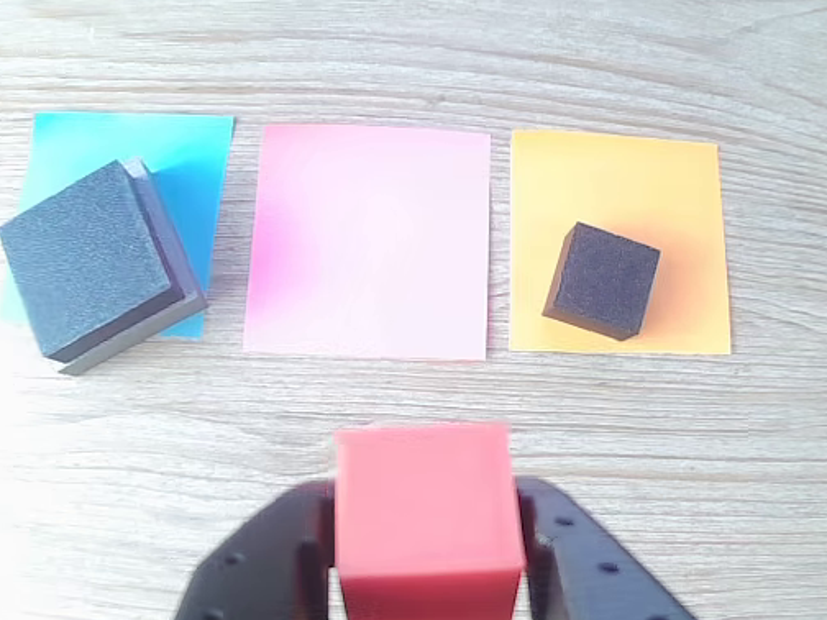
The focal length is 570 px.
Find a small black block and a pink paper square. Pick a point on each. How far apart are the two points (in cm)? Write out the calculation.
Small black block: at (606, 271), depth ≈ 32.3 cm
Pink paper square: at (328, 251), depth ≈ 35.1 cm
Gap in the image plane ≈ 16.3 cm
Depth gap = 35.1 - 32.3 = 2.8 cm
Straight-line distance = √(gap in the image plane² + depth gap²) = √(16.3² + 2.8²) = 16.5 cm
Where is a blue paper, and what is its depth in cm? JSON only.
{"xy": [182, 148], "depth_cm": 35.2}
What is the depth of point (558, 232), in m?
0.353
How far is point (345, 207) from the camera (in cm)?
35.5
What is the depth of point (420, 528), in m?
0.108
